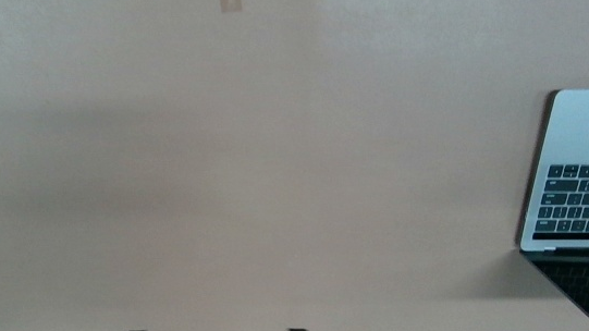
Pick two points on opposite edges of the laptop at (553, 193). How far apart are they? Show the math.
Real size ≈ 22.6 cm
Edges: (553, 93), (553, 282)
Apparent size = 282 − 93 = 189 px
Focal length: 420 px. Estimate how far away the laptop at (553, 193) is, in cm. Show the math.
Distance from the camera = focal length × real size / apparent size = 420 × 22.6 / 189 = 50.2 cm
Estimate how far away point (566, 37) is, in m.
0.476
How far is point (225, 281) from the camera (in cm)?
58.6
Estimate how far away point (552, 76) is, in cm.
49.0
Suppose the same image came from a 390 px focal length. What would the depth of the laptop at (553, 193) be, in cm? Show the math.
Distance from the camera = focal length × real size / apparent size = 390 × 22.6 / 189 = 46.6 cm
